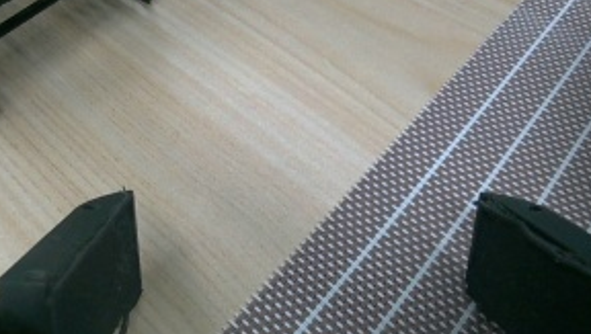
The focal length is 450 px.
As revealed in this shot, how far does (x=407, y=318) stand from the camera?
99 mm

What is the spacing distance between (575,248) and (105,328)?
7.4 centimetres

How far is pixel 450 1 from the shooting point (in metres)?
0.158

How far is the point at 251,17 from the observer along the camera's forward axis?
0.148 meters

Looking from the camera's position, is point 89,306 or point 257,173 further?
point 257,173

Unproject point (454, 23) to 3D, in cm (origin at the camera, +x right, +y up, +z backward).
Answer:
(5.2, 4.7, -15.2)

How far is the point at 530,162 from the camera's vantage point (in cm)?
12.4

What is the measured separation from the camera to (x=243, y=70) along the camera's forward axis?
0.136 metres

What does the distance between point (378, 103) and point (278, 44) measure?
0.123 ft

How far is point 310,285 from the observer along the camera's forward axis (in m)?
0.102

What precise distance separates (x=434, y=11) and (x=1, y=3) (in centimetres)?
12.9

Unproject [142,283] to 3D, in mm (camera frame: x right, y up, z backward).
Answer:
(-35, -27, -100)

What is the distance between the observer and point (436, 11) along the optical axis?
0.507 ft

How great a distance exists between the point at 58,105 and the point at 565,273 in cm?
12.7

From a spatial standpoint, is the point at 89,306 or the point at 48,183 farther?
the point at 48,183

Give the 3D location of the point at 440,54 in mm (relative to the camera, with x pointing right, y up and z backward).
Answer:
(45, 35, -144)

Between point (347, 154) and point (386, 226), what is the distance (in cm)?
2.3

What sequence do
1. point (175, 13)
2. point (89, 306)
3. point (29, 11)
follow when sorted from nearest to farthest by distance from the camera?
point (89, 306), point (29, 11), point (175, 13)

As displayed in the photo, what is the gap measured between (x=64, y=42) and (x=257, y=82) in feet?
0.210

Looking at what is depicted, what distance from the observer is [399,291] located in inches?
4.03

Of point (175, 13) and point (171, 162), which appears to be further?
point (175, 13)

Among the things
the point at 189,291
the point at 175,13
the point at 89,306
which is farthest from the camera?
the point at 175,13

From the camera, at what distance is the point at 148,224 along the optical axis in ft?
0.353
